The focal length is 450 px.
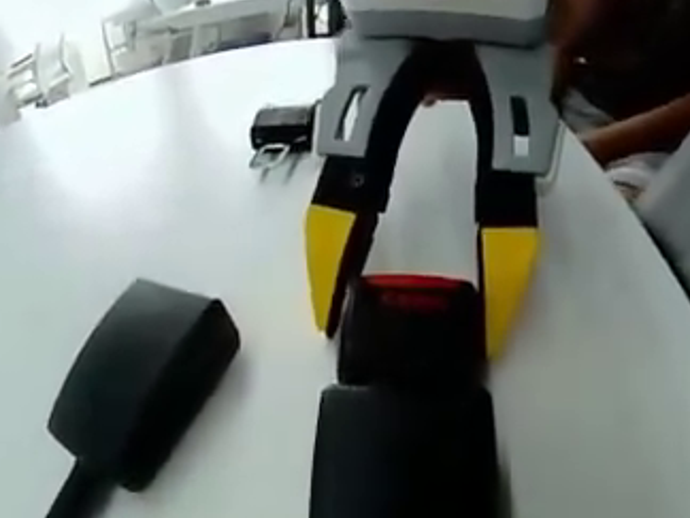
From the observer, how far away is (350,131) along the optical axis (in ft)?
0.65

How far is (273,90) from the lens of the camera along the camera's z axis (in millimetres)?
428

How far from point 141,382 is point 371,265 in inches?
4.47

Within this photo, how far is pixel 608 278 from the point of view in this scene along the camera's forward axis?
0.19 m

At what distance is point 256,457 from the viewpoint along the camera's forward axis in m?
0.14

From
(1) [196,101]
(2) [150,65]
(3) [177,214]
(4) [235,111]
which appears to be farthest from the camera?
(2) [150,65]

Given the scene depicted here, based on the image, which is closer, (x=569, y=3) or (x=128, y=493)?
(x=128, y=493)

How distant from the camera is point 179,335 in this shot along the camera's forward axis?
147mm

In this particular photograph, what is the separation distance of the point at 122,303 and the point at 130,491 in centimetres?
7.1

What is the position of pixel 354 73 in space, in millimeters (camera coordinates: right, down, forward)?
(2, -80, 183)

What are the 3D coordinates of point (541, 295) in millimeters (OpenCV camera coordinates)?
(86, 14, 184)

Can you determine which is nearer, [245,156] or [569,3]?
[569,3]

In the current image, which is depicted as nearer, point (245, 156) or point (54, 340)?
point (54, 340)

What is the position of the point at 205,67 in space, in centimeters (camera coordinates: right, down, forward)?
(-19.7, -27.6, 57.4)

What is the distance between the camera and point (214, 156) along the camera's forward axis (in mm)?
321

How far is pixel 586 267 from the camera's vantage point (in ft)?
0.64

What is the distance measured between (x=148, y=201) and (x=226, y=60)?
383 mm

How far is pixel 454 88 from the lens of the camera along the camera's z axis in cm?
21.0

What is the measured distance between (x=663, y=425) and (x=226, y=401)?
6.52 inches

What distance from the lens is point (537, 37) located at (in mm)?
155

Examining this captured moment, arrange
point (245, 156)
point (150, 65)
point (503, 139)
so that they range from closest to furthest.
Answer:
point (503, 139) < point (245, 156) < point (150, 65)

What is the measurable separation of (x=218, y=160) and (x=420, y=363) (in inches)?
9.33

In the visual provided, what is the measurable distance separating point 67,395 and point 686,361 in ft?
0.81
